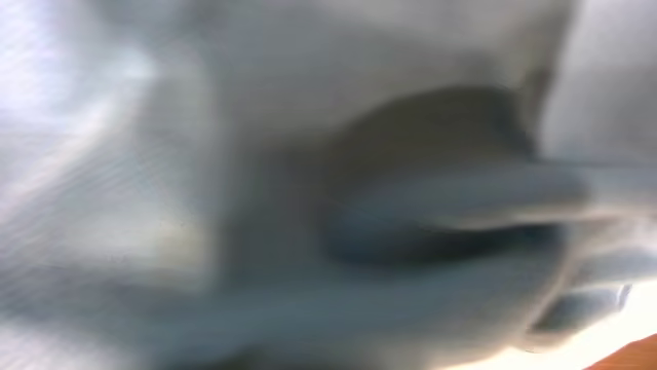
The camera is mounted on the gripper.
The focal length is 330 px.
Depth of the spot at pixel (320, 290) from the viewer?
9.5 cm
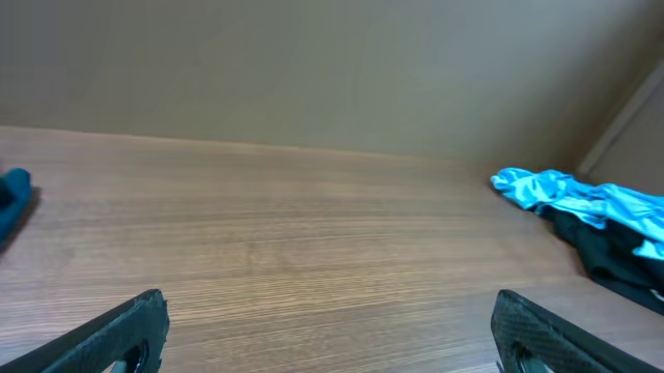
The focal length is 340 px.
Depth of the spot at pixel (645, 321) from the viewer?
41.3 cm
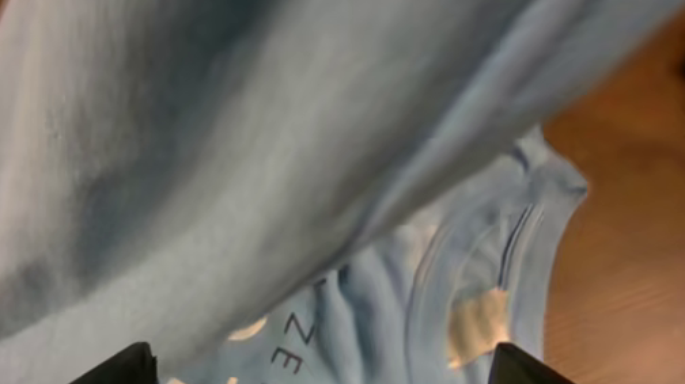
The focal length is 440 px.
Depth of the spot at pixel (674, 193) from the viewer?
25.7 cm
